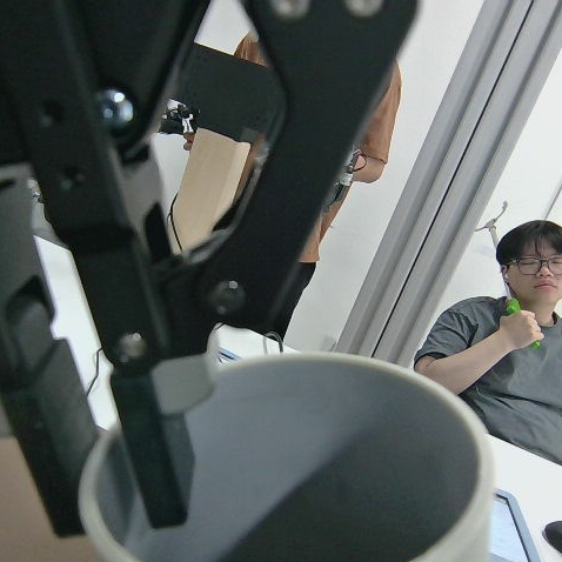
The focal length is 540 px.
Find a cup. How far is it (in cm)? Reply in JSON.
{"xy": [335, 459], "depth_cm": 15.4}
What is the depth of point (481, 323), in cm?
150.3
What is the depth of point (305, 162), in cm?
7.9
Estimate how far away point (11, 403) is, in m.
0.10
